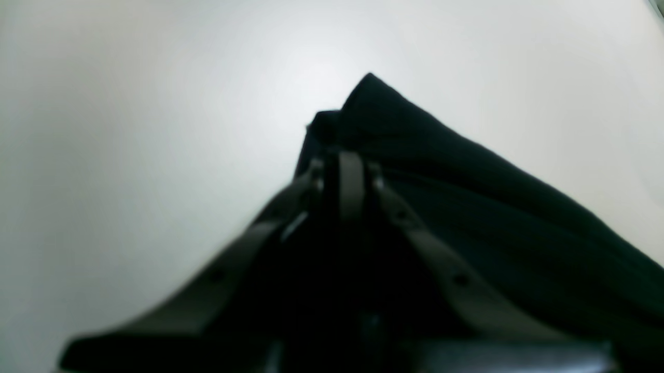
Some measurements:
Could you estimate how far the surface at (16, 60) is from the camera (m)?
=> 0.098 m
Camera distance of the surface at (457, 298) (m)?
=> 0.058 m
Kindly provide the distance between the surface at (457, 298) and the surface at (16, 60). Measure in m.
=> 0.161 m
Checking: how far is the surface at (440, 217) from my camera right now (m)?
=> 0.164 m
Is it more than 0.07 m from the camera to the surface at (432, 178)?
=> yes
